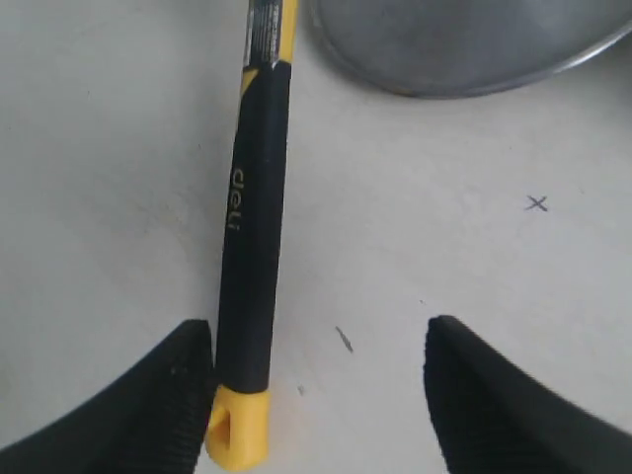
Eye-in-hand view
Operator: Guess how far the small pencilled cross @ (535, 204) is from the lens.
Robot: About 21.2 centimeters.
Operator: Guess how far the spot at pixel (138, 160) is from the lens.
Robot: About 35.6 centimeters.
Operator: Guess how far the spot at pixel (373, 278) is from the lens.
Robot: About 23.8 centimeters.
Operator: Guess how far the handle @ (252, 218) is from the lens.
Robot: About 21.1 centimeters.
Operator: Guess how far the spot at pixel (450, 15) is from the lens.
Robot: About 25.8 centimeters.
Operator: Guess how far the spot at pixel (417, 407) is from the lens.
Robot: About 21.0 centimeters.
